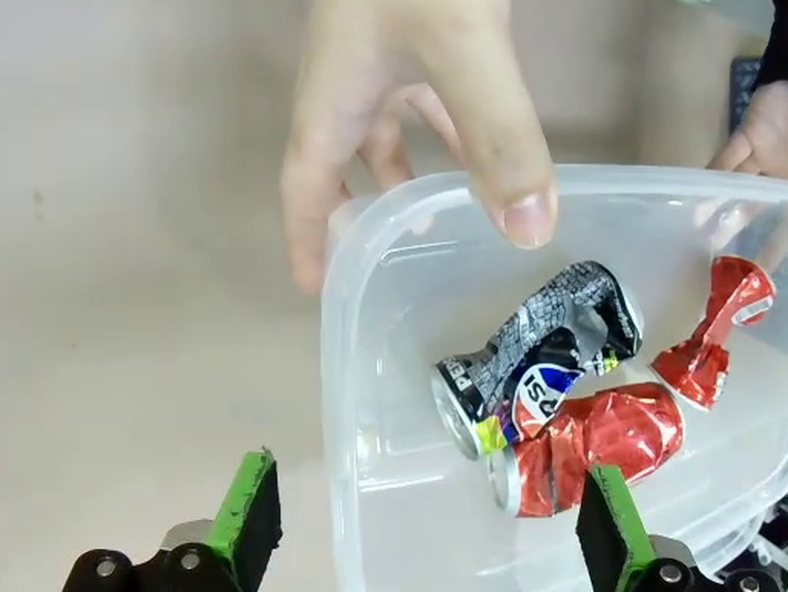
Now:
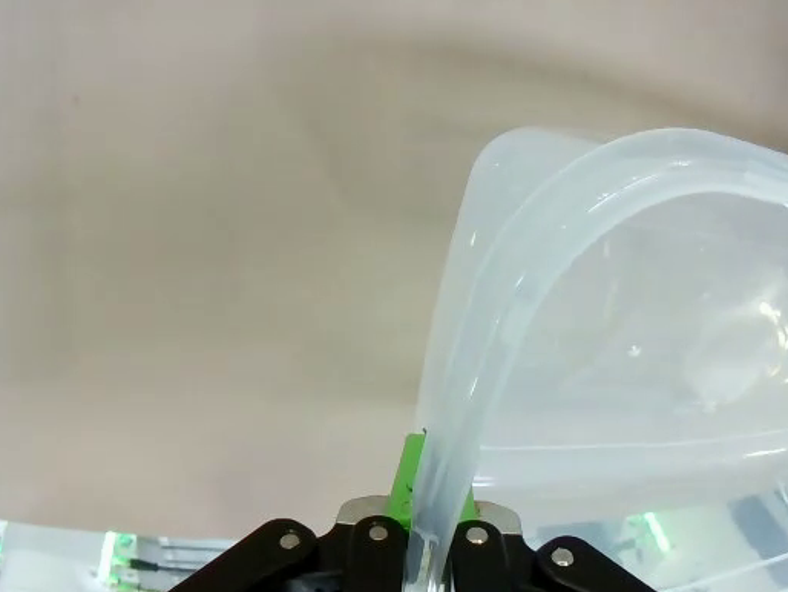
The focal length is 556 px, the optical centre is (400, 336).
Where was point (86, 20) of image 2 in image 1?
[74, 274]
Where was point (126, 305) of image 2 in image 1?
[145, 501]
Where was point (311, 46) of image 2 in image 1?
[266, 277]
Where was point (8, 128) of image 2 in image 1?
[17, 370]
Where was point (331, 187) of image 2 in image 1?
[298, 382]
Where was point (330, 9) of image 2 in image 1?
[276, 245]
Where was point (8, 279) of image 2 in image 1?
[35, 495]
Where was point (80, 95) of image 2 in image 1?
[80, 339]
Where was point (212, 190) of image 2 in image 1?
[205, 401]
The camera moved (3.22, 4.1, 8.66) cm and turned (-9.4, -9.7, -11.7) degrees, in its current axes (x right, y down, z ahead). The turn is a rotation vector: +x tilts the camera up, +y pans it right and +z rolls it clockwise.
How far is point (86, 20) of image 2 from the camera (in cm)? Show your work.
In image 1: (74, 274)
Lens distortion: too large to triangulate
Estimated depth ≈ 21.7 cm
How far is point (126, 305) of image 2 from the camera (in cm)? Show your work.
In image 1: (145, 501)
Lens distortion: too large to triangulate
Estimated depth ≈ 30.3 cm
